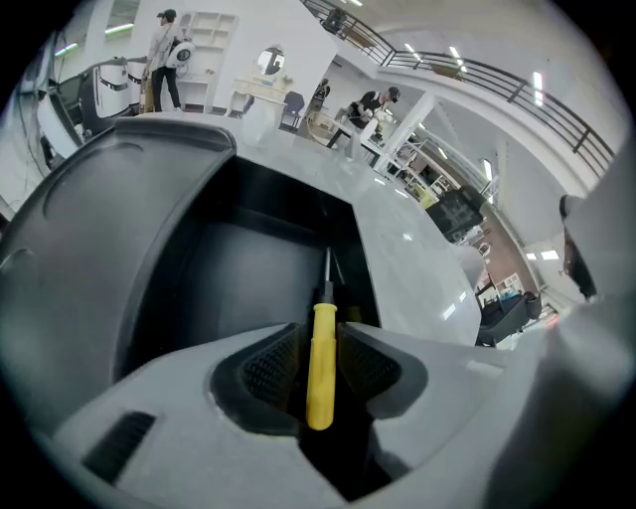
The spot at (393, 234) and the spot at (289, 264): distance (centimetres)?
~25.0 centimetres

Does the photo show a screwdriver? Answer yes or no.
Yes

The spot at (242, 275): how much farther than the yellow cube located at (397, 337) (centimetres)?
I can't find the yellow cube in this picture.

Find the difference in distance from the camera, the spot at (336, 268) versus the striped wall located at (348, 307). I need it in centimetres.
There isn't a striped wall in this view.

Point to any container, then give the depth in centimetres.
(234, 263), 12.0 centimetres

